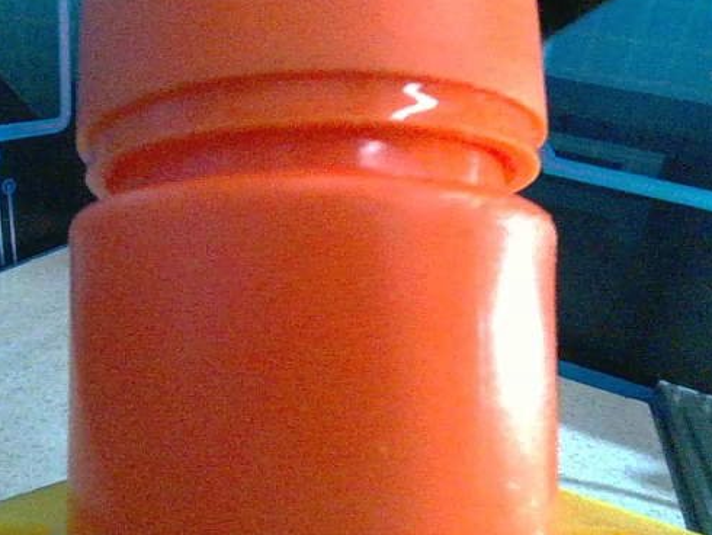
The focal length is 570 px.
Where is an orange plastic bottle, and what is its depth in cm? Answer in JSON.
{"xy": [314, 425], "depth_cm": 4.7}
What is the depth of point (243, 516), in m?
0.048
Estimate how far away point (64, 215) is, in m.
0.746
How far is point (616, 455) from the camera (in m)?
0.499
